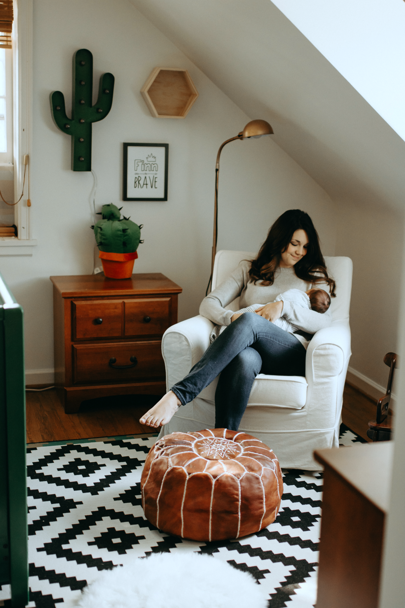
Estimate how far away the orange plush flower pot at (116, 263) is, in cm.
296.9
